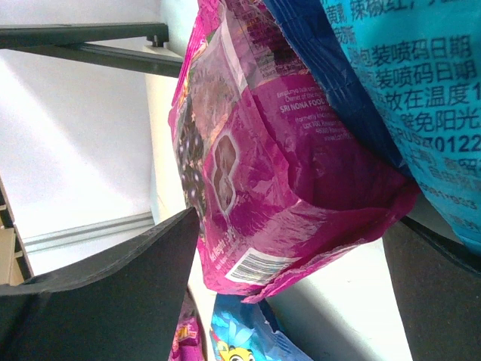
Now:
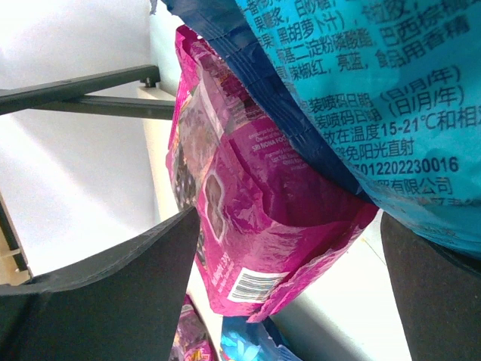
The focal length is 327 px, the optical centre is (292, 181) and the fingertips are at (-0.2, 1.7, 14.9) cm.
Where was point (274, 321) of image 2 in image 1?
[270, 303]
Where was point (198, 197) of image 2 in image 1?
[205, 160]
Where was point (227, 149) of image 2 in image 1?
[248, 106]
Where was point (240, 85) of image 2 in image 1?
[272, 30]
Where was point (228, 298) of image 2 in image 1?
[225, 276]
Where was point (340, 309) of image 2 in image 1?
[347, 297]
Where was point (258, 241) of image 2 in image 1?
[275, 220]
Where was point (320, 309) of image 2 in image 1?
[323, 295]
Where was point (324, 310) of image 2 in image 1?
[328, 297]
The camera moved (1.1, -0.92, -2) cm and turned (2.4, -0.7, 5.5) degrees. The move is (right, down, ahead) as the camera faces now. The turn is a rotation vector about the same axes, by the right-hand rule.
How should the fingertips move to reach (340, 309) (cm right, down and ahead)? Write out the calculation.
Same point in image 1: (347, 297)
Lens distortion: small
Without the rotation = (347, 297) rotated by (-2.4, 0.7, -5.5) degrees = (364, 307)
Disparity in x = 364 − 340 = 24 px
Pixels from centre = 364 − 292 = 72 px
Depth = (focal length × move right − pixels from centre × move ahead) / disparity = (327 × 1.1 − 72 × (-2)) / 24 = (359.7 − (-144)) / 24 = 503.7 / 24 = 21.0 cm
Right of the camera = (x − centre x) × depth / focal length = (340 − 292) × 21.0 / 327 = 3.1 cm
Down from the camera = (y − centre y) × depth / focal length = (309 − 181) × 21.0 / 327 = 8.2 cm
From the fingertips = (right, down, depth) − fingertips = (3.1, 8.2, 21.0) − (-0.2, 1.7, 14.9) = (3.3, 6.5, 6.1) cm
Between the fingers? no
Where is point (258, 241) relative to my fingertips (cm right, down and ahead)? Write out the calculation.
Same point in image 1: (275, 220)
Lens distortion: small
Without the rotation = (275, 220) rotated by (-2.4, 0.7, -5.5) degrees = (283, 235)
Disparity in x = 283 − 258 = 25 px
Pixels from centre = 283 − 292 = -9 px
Depth = (focal length × move right − pixels from centre × move ahead) / disparity = (327 × 1.1 − (-9) × (-2)) / 25 = (359.7 − 18) / 25 = 341.7 / 25 = 13.7 cm
Right of the camera = (x − centre x) × depth / focal length = (258 − 292) × 13.7 / 327 = -1.4 cm
Down from the camera = (y − centre y) × depth / focal length = (241 − 181) × 13.7 / 327 = 2.5 cm
From the fingertips = (right, down, depth) − fingertips = (-1.4, 2.5, 13.7) − (-0.2, 1.7, 14.9) = (-1.2, 0.8, -1.2) cm
Between the fingers? yes
